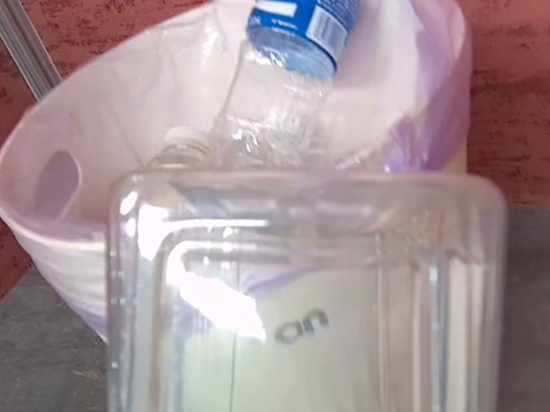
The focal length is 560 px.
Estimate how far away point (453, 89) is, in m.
0.243
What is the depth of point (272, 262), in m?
0.071
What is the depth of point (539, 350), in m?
0.468
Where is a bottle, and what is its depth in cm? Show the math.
Pixel: (303, 16)
Edge pixels: (246, 26), (343, 53)
Span in pixels = sqrt((343 - 246)**2 + (53 - 26)**2) = 101 px
True span ~ 6.1 cm
Depth = focal length * true span / span in pixels = 560 * 6.1 / 101 = 33.8 cm
